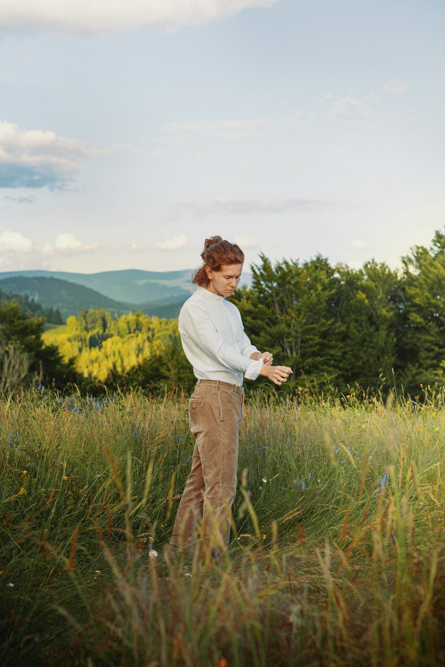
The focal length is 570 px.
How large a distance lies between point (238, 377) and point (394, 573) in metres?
1.39

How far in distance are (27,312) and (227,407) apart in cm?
2208

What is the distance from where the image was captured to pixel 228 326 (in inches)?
140

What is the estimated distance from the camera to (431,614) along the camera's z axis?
6.48 ft

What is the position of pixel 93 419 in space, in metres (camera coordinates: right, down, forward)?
(-1.21, 0.81, 5.31)

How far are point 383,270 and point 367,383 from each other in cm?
573

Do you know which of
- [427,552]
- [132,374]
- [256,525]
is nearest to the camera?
[256,525]

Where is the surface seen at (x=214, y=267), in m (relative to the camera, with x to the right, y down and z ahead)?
(-0.05, -0.41, 3.46)

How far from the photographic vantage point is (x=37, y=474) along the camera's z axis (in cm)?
382

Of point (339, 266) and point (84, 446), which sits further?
point (339, 266)

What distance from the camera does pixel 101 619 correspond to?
2.22m

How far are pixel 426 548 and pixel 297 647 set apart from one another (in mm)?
1277

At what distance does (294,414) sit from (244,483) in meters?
3.74

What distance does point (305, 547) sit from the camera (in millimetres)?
3393

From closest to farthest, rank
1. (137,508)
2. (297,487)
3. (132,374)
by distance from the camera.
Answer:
(137,508) → (297,487) → (132,374)

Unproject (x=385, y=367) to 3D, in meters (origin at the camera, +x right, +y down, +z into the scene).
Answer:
(6.34, 1.34, 22.02)

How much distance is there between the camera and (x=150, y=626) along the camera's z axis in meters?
1.91

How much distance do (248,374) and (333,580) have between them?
3.83ft

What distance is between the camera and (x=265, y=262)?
22.0 metres

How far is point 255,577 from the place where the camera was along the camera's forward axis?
6.03 ft

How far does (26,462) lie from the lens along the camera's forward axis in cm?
399

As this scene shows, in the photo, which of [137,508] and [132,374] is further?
[132,374]

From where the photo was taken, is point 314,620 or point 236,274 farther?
point 236,274
